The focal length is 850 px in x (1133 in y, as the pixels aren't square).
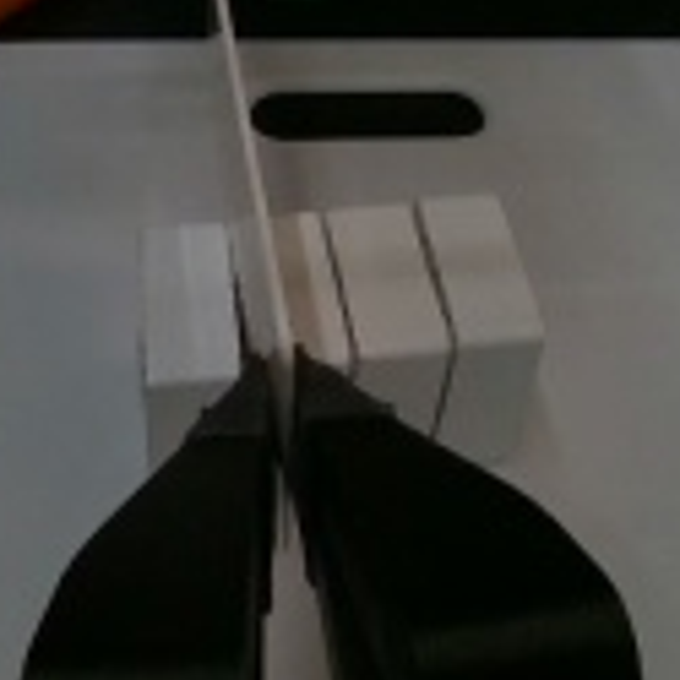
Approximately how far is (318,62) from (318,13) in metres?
0.031

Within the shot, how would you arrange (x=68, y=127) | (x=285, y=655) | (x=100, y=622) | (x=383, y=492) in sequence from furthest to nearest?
(x=68, y=127) → (x=285, y=655) → (x=383, y=492) → (x=100, y=622)

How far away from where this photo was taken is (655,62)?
0.360 meters

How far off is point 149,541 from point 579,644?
0.043 m

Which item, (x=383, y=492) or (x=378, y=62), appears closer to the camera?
(x=383, y=492)

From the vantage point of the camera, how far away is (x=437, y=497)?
0.317ft

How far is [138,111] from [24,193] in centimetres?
5.1

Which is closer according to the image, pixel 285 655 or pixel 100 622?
pixel 100 622

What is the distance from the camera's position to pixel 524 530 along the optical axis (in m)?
0.089

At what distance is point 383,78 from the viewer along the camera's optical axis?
1.094ft

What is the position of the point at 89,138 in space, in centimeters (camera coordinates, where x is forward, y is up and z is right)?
(29.8, 5.5, -9.1)

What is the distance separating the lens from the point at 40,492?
219 mm

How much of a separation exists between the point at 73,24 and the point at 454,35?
162mm

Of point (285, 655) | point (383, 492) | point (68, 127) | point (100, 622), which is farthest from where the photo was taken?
point (68, 127)

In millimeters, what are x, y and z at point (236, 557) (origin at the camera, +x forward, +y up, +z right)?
(87, -17, -11)

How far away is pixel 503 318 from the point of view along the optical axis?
0.212 m

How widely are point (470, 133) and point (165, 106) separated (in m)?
0.115

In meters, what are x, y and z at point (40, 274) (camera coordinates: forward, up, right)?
(0.261, 0.015, -0.095)

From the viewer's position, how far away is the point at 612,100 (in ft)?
1.119

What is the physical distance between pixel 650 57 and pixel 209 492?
0.317 meters

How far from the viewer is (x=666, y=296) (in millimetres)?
285

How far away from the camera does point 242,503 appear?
9.8 centimetres
